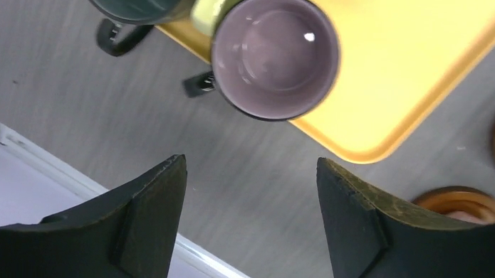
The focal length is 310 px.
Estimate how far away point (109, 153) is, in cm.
36.5
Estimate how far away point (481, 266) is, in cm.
4.6
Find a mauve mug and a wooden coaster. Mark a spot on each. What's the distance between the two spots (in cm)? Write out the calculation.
Mauve mug: pixel (275, 47), depth ≈ 28.6 cm
Wooden coaster: pixel (447, 200), depth ≈ 30.1 cm
Difference in the image plane ≈ 22.5 cm
Depth difference = 30.1 - 28.6 = 1.5 cm
Total distance = √(difference in the image plane² + depth difference²) = √(22.5² + 1.5²) = 22.5 cm
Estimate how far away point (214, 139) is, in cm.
33.6
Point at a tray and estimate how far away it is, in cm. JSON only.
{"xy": [422, 9], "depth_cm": 26.1}
